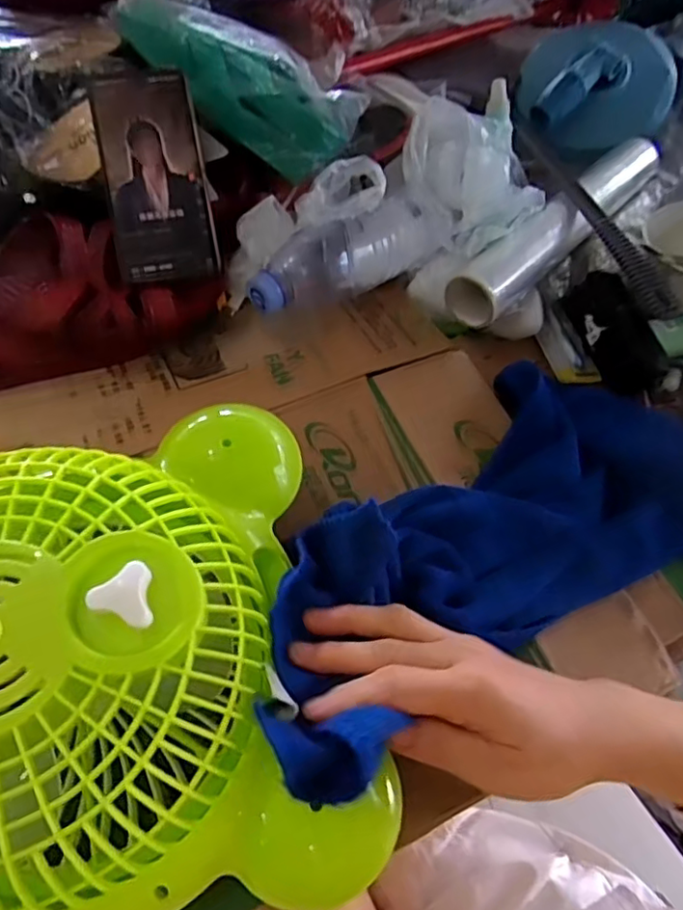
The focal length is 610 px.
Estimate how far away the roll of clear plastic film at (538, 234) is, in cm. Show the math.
Edges: (454, 317), (652, 142)
True size ≈ 24.3 cm
Size in the image = √((652 - 454)² + (317 - 142)²) = 264 px
Distance from the camera = focal length · true size / size in the image = 610 · 24.3 / 264 = 56.1 cm
